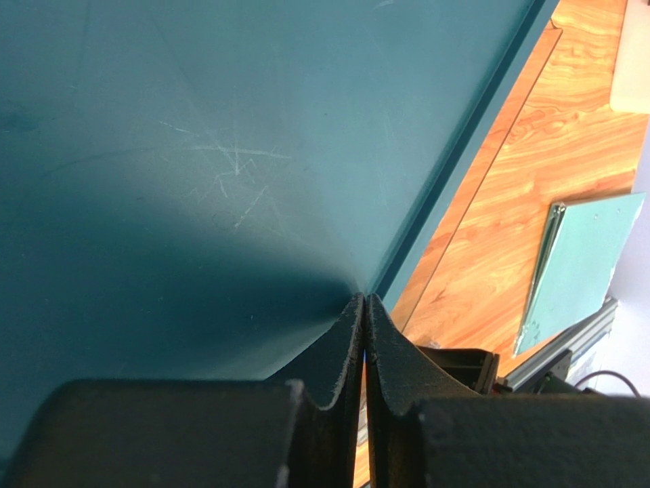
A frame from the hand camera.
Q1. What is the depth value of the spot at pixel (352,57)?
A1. Roughly 0.120m.

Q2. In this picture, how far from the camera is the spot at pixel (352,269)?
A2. Roughly 0.147m.

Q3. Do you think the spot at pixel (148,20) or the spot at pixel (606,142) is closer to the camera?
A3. The spot at pixel (148,20).

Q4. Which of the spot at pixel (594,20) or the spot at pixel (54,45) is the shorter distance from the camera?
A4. The spot at pixel (54,45).

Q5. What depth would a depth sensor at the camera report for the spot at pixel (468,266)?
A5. Roughly 0.480m.

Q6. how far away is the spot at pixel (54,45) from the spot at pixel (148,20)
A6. Roughly 0.018m.

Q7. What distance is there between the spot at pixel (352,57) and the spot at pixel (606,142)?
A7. Roughly 0.634m.

